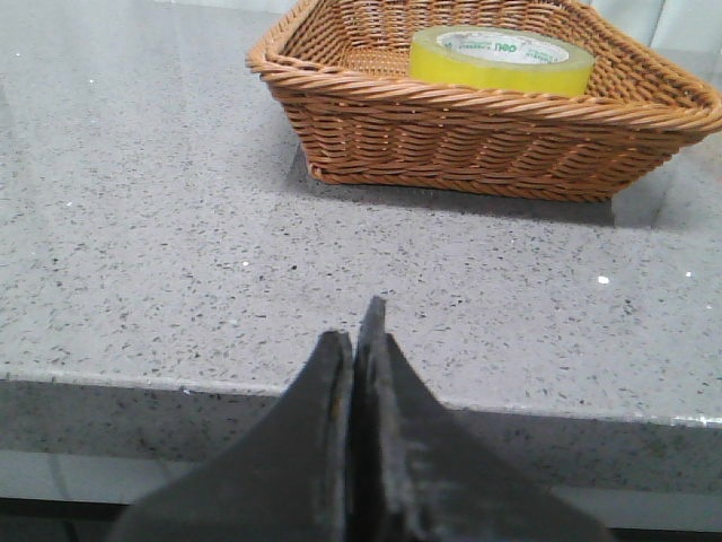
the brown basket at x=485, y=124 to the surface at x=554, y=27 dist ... 12.3 inches
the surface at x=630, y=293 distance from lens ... 9.6 inches
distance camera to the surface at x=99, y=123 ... 14.1 inches
